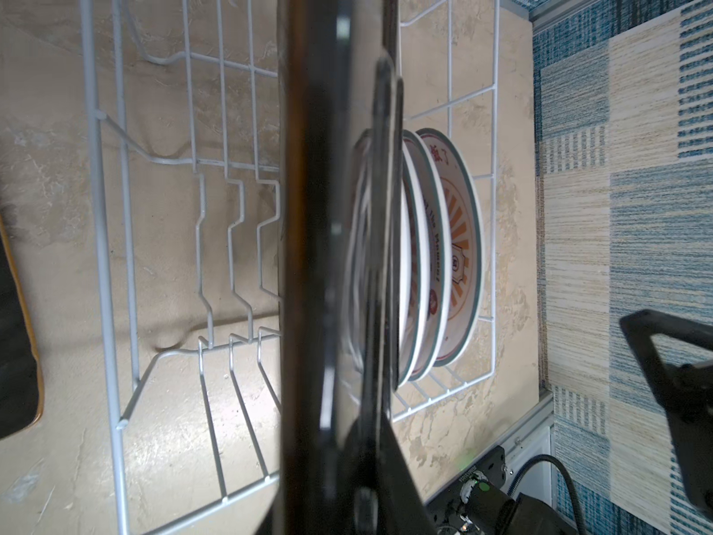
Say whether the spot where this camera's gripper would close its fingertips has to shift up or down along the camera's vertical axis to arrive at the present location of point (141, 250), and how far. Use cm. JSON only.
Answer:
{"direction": "up", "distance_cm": 6.1}

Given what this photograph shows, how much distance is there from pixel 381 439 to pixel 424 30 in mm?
478

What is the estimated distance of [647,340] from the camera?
0.533ft

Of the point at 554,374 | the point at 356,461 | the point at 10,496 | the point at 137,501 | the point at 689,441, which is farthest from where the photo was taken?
the point at 554,374

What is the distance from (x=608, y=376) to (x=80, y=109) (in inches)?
33.48

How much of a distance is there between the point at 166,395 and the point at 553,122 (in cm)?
76.0

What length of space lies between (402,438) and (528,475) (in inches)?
16.08

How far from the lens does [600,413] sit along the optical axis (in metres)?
0.620

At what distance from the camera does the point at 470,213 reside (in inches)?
7.54

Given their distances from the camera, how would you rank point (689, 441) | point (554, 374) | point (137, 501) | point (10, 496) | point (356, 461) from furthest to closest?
point (554, 374) → point (137, 501) → point (10, 496) → point (689, 441) → point (356, 461)

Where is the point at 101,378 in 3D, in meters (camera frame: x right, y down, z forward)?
(-0.200, 0.081, 0.231)

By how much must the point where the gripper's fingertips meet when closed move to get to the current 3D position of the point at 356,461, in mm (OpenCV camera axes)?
(3, -11, -33)

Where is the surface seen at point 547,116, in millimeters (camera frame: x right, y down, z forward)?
(390, -289, 612)

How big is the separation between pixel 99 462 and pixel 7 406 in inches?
3.06

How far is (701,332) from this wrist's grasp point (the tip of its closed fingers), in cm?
17.9

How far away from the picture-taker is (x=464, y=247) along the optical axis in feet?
0.643

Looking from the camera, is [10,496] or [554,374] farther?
[554,374]

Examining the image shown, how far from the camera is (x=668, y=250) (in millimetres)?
502

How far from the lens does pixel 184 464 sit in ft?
0.885

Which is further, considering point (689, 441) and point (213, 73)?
point (213, 73)

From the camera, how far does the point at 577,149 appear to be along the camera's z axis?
580 millimetres

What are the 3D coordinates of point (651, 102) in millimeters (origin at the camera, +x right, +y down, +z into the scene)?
(478, -249, 490)

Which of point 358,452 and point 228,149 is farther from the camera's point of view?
point 228,149

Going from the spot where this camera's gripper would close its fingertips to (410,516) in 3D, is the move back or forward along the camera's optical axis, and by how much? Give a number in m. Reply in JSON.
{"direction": "back", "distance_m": 0.037}

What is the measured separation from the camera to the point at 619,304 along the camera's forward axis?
1.854 ft

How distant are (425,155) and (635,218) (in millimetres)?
567

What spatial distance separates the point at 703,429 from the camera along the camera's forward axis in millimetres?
173
